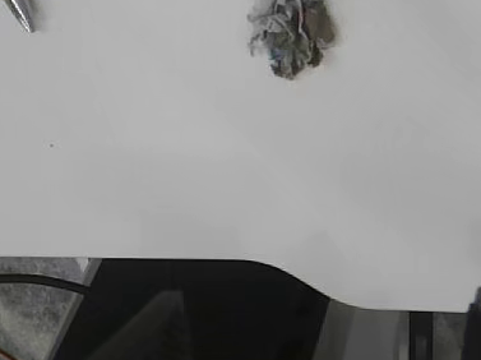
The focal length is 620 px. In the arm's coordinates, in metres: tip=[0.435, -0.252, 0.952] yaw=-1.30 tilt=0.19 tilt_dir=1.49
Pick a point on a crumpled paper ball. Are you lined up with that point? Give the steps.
Crumpled paper ball: pixel (290, 28)
Spot straight below the gripper: (383, 104)
Offset right in the picture ≈ -0.036 m
Offset up in the picture ≈ 0.034 m
Picture right, in the arm's axes = (cos(yaw), sin(yaw)) = (cos(-1.30), sin(-1.30)) = (0.267, -0.964)
Picture up, in the arm's axes = (-sin(yaw), cos(yaw)) = (0.964, 0.267)
Move = offset right · picture right + offset up · picture up = -0.036 · (0.267, -0.964) + 0.034 · (0.964, 0.267) = (0.023, 0.044) m
Goal = tip + move = (0.435, -0.252) + (0.023, 0.044) = (0.458, -0.208) m
Length of the move = √(0.023² + 0.044²) = 0.050 m
Lined up (within 0.02 m)? 0.050 ≥ 0.02, so no
